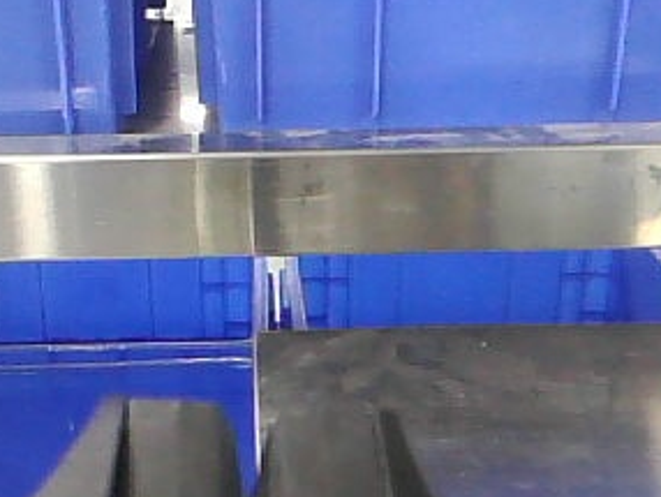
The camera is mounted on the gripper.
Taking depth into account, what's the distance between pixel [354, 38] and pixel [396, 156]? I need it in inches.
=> 3.3 inches.
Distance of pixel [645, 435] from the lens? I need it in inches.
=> 21.5 inches.
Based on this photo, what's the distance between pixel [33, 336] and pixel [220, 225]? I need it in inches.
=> 33.6 inches.
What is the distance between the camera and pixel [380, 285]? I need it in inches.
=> 50.6 inches.
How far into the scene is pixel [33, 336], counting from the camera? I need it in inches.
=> 54.7 inches.
